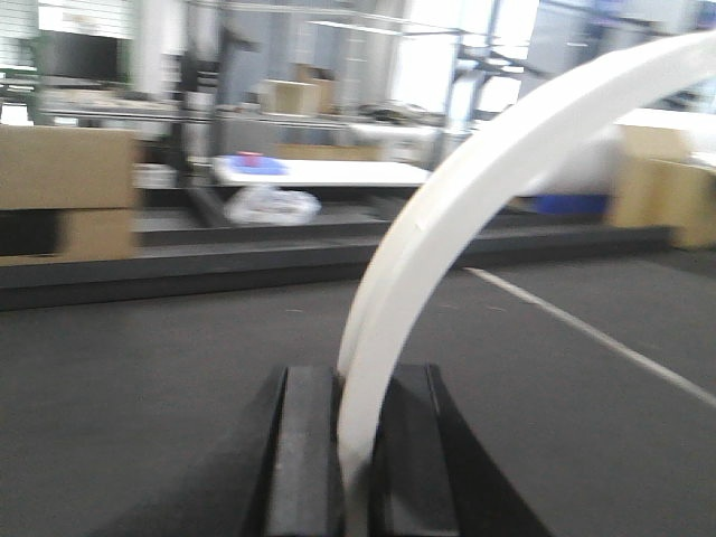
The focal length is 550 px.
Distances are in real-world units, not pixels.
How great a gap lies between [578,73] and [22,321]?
0.946 m

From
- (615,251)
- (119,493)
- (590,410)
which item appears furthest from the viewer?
(615,251)

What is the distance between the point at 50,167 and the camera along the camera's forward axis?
85.3 centimetres

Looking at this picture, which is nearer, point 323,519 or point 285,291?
point 323,519

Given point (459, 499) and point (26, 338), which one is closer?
point (459, 499)

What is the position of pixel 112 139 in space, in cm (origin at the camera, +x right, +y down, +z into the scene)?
(-36.5, -16.3, 87.2)

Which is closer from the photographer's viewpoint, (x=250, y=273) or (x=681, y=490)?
(x=681, y=490)

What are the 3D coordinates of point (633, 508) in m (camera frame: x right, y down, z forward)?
(0.318, 0.292, 0.611)

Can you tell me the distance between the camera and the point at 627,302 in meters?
1.172

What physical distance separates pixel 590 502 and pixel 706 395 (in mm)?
373

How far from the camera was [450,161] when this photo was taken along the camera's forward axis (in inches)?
4.20

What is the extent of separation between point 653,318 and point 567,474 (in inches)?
23.02

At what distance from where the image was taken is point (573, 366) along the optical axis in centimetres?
90.0

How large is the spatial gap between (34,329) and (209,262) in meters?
0.294

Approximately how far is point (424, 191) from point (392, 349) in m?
0.031

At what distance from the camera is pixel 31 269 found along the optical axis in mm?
878

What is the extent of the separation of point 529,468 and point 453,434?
2.110 feet

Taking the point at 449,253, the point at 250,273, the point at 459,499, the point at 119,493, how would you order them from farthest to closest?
the point at 250,273 → the point at 119,493 → the point at 449,253 → the point at 459,499

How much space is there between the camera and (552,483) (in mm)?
635

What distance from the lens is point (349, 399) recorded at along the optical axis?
0.097 m

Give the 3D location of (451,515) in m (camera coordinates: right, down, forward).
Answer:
(0.014, 0.036, 0.073)

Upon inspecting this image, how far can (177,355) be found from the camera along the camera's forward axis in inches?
32.18

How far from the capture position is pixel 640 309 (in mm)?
1136
